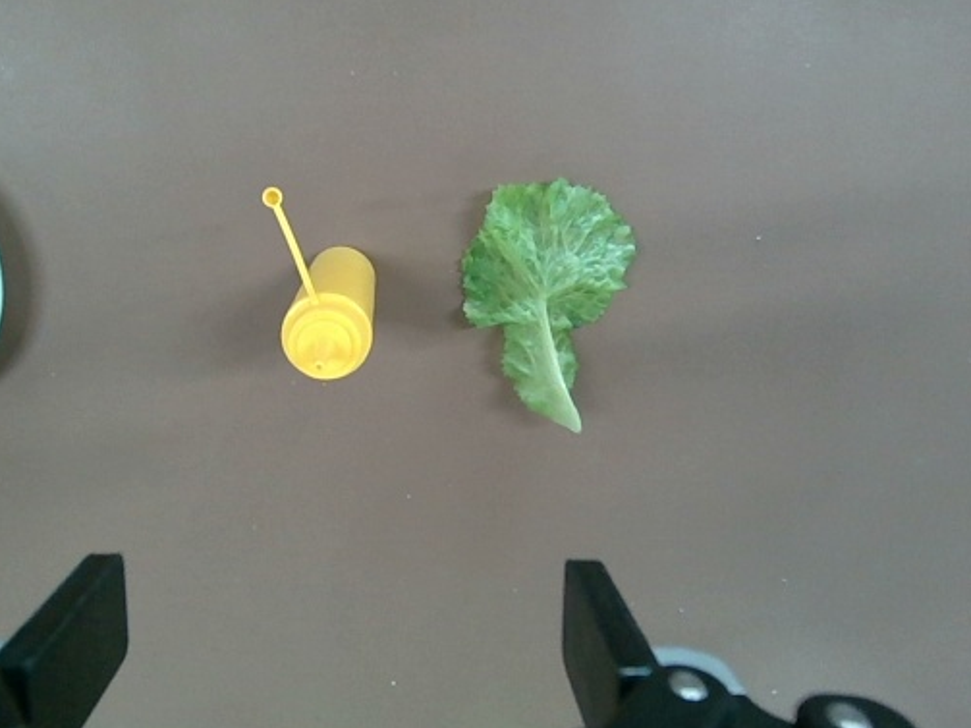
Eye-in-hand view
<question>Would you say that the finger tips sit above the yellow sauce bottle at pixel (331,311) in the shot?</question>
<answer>no</answer>
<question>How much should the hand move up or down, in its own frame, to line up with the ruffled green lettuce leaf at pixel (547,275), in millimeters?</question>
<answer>39 millimeters up</answer>
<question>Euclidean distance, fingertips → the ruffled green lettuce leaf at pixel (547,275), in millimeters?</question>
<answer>369 millimeters</answer>
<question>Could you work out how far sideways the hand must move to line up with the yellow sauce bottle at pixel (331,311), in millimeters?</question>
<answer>22 millimeters left</answer>
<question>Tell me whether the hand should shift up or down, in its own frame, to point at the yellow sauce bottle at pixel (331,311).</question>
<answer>up</answer>
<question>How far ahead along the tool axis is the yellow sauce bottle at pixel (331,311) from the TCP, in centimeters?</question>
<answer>21.9 centimeters</answer>
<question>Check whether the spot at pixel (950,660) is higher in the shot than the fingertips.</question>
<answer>no</answer>
